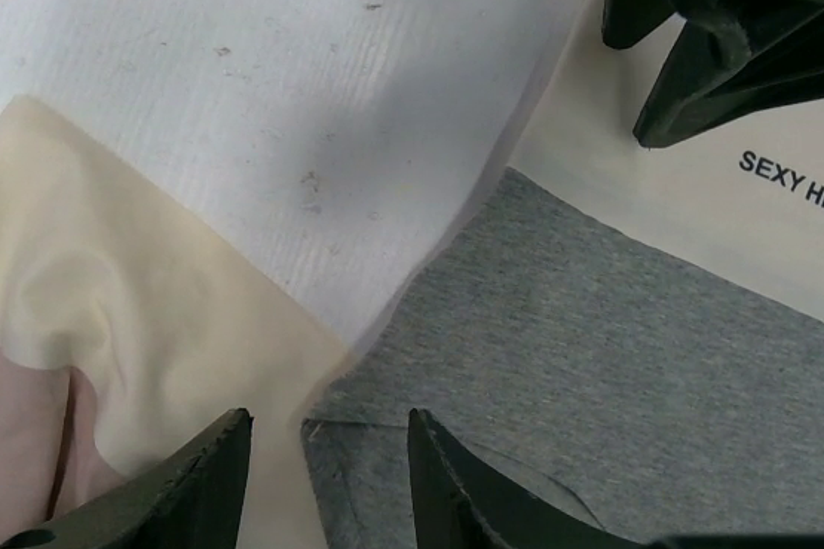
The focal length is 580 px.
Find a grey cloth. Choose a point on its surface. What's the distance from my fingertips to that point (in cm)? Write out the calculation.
Where the fingertips would meet: at (331, 419), depth ≈ 14.8 cm
Grey cloth: at (648, 393), depth ≈ 18.9 cm
Ahead = object depth - fingertip depth = 18.9 - 14.8 = 4.1 cm
Right of the fingertips ≈ 10.2 cm
Down from the fingertips ≈ -0.1 cm
Straight-line distance = sqrt(ahead^2 + right^2 + down^2) = sqrt(4.1^2 + 10.2^2 + (-0.1)^2) = 11.0 cm
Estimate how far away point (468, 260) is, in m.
0.186
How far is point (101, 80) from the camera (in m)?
0.177
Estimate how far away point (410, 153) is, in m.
0.185
